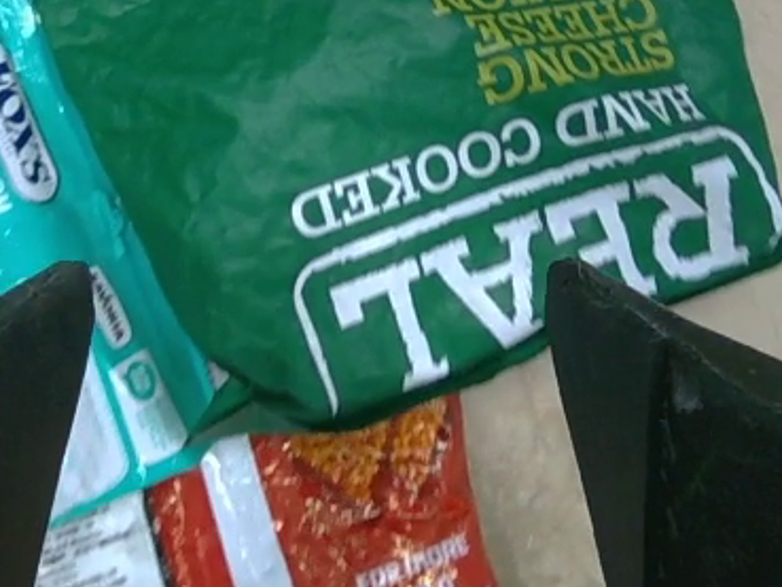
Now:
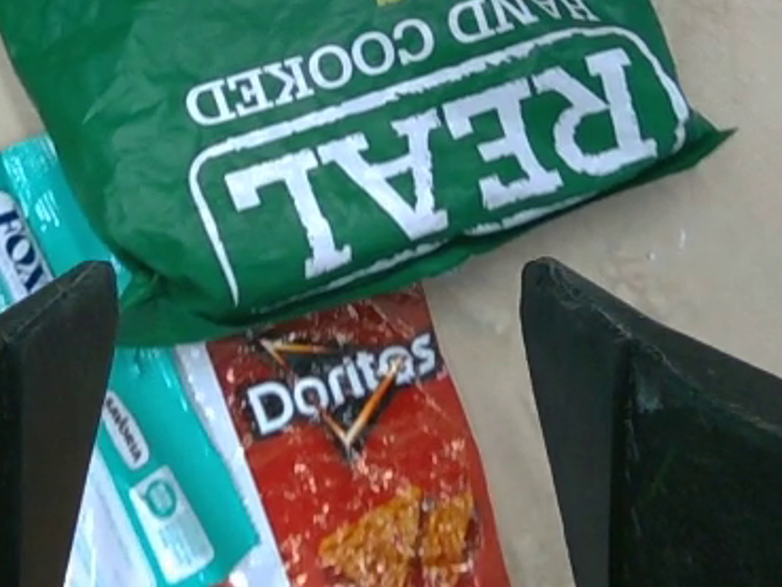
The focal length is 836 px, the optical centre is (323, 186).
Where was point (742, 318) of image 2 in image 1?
hidden
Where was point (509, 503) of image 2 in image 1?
[476, 411]
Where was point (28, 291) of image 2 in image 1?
[17, 150]
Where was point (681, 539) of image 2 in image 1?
on the gripper
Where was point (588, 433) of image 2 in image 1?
on the gripper
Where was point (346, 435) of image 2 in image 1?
hidden
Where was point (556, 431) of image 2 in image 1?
on the gripper
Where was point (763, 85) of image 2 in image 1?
[774, 28]
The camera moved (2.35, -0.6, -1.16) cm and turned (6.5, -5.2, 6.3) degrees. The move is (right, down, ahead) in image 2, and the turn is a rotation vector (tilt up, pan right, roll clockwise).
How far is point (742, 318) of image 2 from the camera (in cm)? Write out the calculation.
Same point in image 1: hidden, so can't triangulate
Depth ≈ 28.4 cm
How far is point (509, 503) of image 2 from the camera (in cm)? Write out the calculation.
Same point in image 1: (476, 411)
Lens distortion: small
With the camera's turn undone = (476, 411) rotated by (-6.5, 5.2, -6.3) degrees = (594, 499)
Parallax in x = 594 − 509 = 85 px
Pixels from centre = 594 − 323 = 271 px
Depth = (focal length × move right − pixels from centre × move ahead) / parallax = (836 × 2.35 − 271 × (-1.16)) / 85 = (1964.6 − (-314.36)) / 85 = 2278.96 / 85 = 26.8 cm
